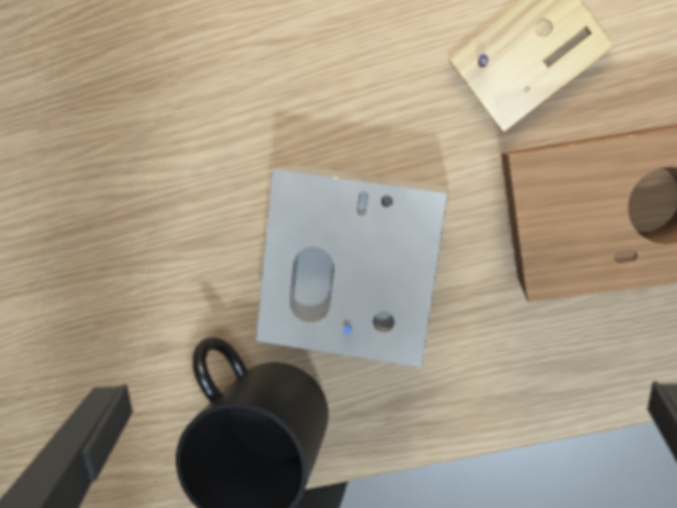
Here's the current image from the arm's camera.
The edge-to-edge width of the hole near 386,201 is 0.8 centimeters.
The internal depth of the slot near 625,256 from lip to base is 0.4 centimeters.
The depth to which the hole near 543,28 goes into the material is 0.5 centimeters.
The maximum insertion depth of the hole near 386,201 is 1.6 centimeters.
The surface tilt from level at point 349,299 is 0°.
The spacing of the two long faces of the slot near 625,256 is 0.7 centimeters.
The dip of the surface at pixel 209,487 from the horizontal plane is 89°.
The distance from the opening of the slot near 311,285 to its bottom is 1.5 centimeters.
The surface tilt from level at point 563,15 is 0°.
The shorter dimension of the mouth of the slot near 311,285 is 2.8 centimeters.
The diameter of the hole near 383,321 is 1.5 centimeters.
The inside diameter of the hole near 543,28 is 1.2 centimeters.
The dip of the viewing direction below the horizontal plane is 76°.
